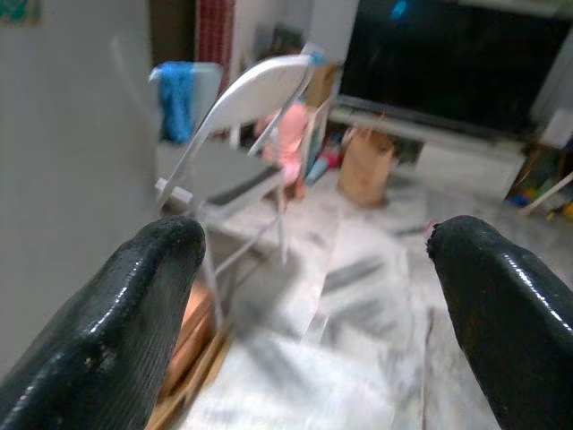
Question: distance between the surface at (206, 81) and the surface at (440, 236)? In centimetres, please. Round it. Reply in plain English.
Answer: About 122 centimetres apart.

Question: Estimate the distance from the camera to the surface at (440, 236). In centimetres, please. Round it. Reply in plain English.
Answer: That's 10 centimetres.

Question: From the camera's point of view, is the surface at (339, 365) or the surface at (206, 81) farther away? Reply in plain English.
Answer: My answer is the surface at (206, 81).

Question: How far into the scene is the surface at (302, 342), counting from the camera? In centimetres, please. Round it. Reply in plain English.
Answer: I'd estimate 104 centimetres.

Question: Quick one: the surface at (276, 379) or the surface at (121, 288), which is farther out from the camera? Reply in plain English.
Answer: My answer is the surface at (276, 379).

